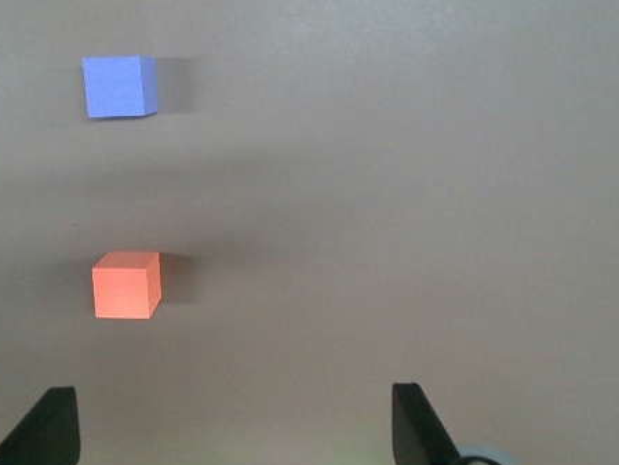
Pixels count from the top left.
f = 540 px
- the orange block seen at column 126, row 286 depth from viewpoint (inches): 23.2
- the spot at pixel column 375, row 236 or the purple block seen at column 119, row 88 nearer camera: purple block seen at column 119, row 88
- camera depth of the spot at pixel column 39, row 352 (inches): 26.7
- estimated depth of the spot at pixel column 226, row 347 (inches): 26.9
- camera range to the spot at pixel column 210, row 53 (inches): 22.6
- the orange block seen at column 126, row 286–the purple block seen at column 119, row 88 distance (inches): 8.5
